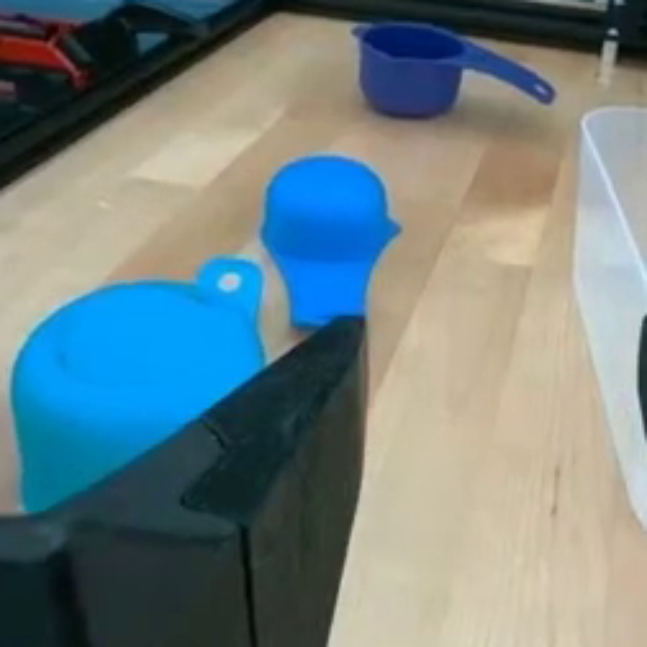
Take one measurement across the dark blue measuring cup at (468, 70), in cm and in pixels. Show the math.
Actual size ≈ 11.4 cm
Endpoints: (360, 70), (530, 70)
Size in pixels = 530 - 360 = 170 px
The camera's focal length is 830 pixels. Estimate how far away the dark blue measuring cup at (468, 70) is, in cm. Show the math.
Distance = focal length * actual size / size in pixels = 830 * 11.4 / 170 = 55.7 cm
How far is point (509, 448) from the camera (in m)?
0.306
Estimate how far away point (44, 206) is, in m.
0.436
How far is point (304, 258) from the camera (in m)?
0.402
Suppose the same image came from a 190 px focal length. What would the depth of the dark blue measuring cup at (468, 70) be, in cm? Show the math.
Distance = focal length * actual size / size in pixels = 190 * 11.4 / 170 = 12.7 cm
